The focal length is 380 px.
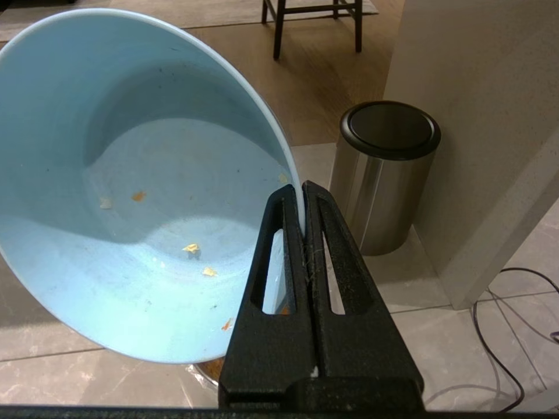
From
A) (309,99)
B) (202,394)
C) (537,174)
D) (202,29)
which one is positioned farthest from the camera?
(202,29)

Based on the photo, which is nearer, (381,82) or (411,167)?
(411,167)

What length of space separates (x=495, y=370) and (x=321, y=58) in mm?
1362

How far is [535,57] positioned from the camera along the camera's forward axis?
545 mm

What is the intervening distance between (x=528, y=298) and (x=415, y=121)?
18.84 inches

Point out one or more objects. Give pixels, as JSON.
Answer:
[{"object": "dish", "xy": [127, 192]}]

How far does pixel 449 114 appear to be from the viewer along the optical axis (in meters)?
0.775

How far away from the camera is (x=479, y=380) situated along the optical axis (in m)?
0.741

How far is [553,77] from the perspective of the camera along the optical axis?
52.0 centimetres

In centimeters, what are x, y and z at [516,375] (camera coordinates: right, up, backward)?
(46.7, -32.7, -74.6)

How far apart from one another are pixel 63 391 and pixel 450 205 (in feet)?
2.860

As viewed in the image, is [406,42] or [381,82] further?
[381,82]

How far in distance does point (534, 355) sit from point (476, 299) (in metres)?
0.150

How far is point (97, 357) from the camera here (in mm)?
770

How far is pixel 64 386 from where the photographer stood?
73.1cm

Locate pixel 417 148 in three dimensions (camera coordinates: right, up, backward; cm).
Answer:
(26.7, 11.9, -73.7)

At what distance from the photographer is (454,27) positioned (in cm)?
73.1

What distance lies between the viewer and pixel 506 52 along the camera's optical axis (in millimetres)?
600
